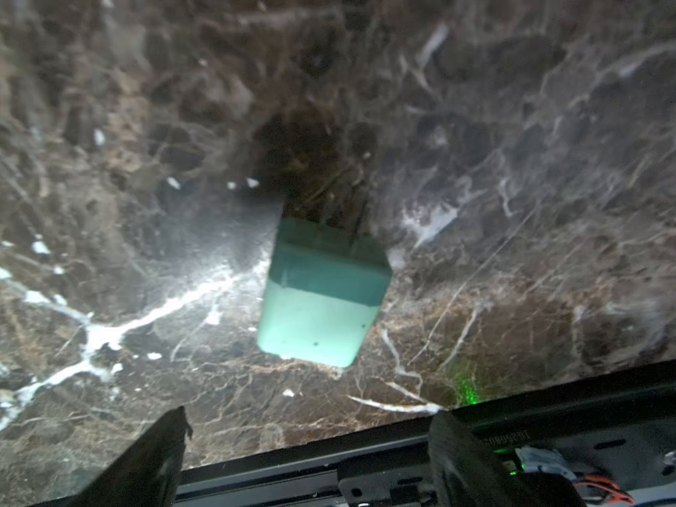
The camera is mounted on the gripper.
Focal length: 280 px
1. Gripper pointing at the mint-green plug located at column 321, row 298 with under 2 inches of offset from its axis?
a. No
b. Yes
b
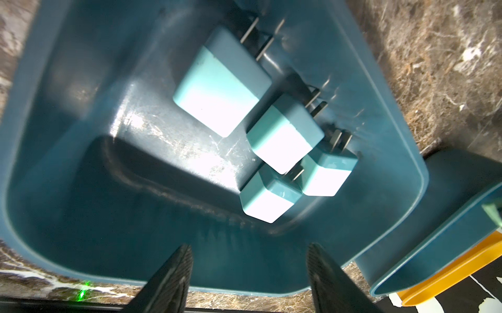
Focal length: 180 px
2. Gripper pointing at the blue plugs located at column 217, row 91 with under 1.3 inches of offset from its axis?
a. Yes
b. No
b
